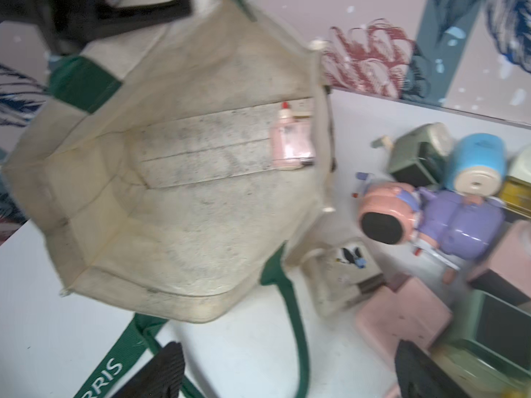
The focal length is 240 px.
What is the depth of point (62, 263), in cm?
22.9
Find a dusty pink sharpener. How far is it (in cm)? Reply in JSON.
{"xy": [406, 314], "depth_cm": 24.8}
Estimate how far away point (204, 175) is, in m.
0.424
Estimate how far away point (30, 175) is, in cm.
21.0
